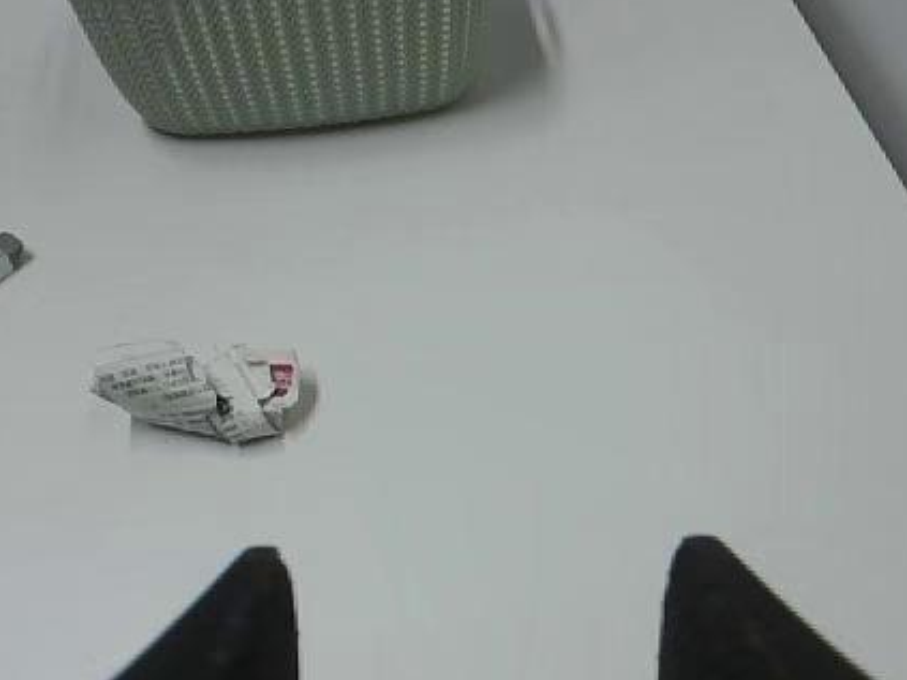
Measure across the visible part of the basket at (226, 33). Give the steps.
True size ≈ 18.6 cm
Edges: (86, 33), (485, 33)
Size in the image = 485 - 86 = 399 px
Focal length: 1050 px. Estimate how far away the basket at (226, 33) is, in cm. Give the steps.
Distance from the camera = focal length * true size / size in the image = 1050 * 18.6 / 399 = 48.9 cm
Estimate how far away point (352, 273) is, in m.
0.473
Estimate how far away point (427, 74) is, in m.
0.524
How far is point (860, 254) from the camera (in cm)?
47.6
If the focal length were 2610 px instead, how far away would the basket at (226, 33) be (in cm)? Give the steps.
Distance from the camera = focal length * true size / size in the image = 2610 * 18.6 / 399 = 121.7 cm
